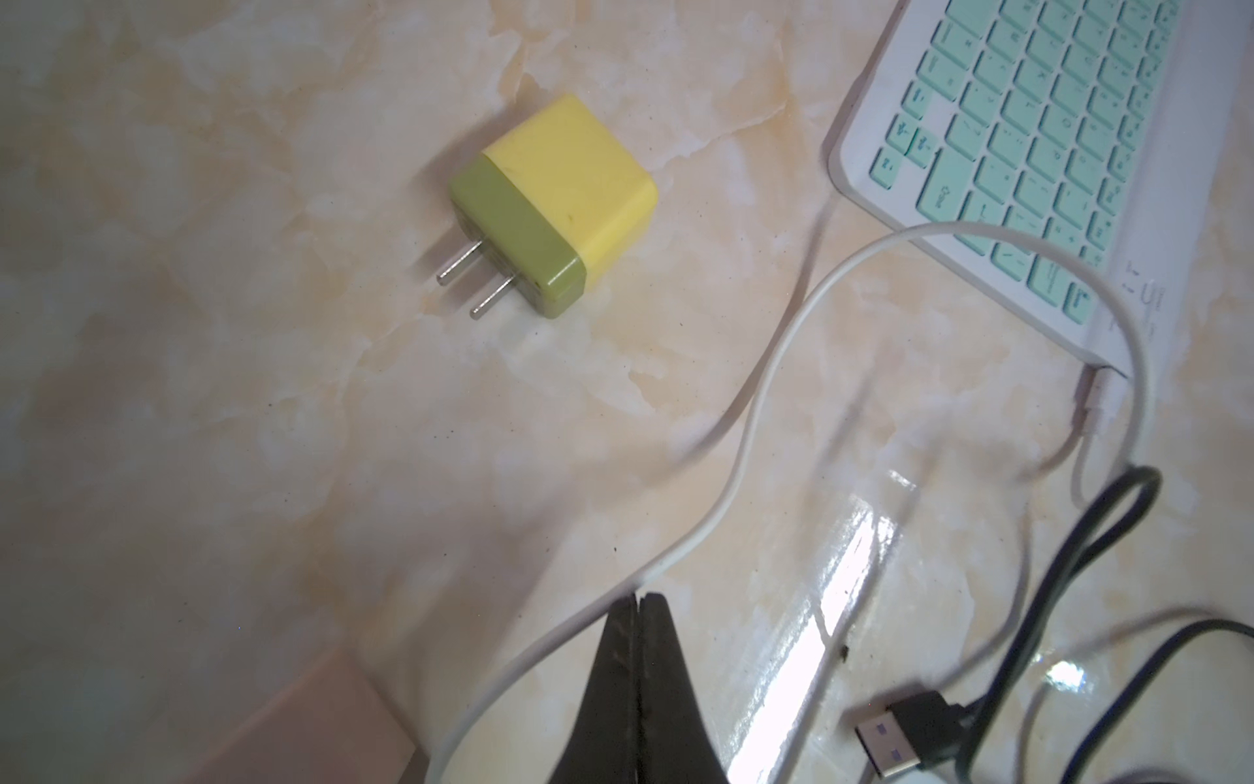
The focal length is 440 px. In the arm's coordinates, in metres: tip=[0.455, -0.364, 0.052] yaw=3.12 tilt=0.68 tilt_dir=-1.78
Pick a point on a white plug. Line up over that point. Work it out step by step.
White plug: at (1096, 387)
Where the gripper would land: (615, 583)
Gap right in the picture ≈ 0.185 m
Gap up in the picture ≈ 0.058 m
Picture right, in the arm's axes = (cos(yaw), sin(yaw)) = (cos(3.12), sin(3.12)) = (-1.000, 0.022)
Picture up, in the arm's axes = (-sin(yaw), cos(yaw)) = (-0.022, -1.000)
Move = gap right · picture right + gap up · picture up = 0.185 · (-1.000, 0.022) + 0.058 · (-0.022, -1.000) = (-0.186, -0.054) m
New position = tip + move = (0.455, -0.364) + (-0.186, -0.054) = (0.269, -0.418) m
Distance to move = √((-0.186)² + (-0.054)²) = 0.194 m
Lined up before the move (within 0.02 m)? 0.194 ≥ 0.02, so no
